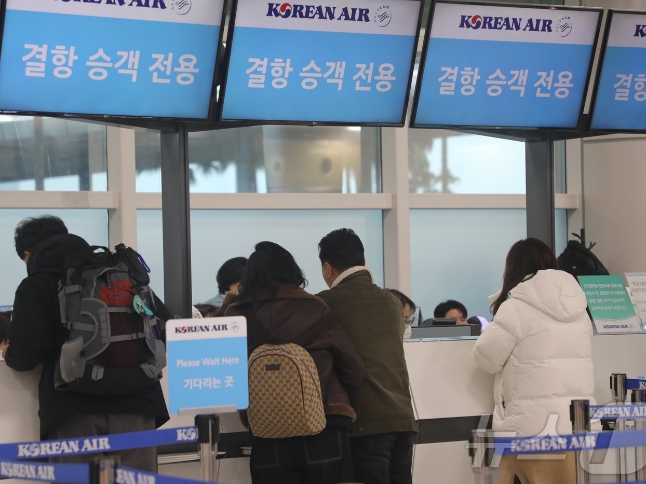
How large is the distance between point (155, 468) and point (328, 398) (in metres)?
0.71

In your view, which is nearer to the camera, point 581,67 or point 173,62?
point 173,62

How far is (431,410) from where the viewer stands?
8028mm

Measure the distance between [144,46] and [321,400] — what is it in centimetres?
227

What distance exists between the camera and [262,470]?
6.21m

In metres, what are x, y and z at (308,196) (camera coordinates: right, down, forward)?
(-0.14, -0.45, 16.58)

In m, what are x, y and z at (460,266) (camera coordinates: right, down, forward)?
(1.49, 0.27, 18.08)

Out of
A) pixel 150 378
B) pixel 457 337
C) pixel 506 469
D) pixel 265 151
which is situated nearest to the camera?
pixel 150 378

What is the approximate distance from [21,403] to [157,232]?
368 inches

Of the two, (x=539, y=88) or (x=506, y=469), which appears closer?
(x=506, y=469)

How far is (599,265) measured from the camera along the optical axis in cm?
1338

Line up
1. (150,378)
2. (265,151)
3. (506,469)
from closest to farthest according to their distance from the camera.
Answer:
(150,378) < (506,469) < (265,151)

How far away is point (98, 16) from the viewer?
742 cm

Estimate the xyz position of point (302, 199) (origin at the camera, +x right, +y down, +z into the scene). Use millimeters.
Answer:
(-202, -415, 16530)

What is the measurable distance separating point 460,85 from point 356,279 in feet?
7.52

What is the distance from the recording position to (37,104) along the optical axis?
290 inches

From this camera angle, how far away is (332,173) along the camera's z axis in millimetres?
17267

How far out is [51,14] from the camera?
23.8 feet

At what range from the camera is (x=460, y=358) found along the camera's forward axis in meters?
8.25

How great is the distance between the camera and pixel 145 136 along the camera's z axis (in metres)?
15.8

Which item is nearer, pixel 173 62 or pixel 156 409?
pixel 156 409

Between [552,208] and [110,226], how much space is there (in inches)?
264

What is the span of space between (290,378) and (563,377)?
1.43 m
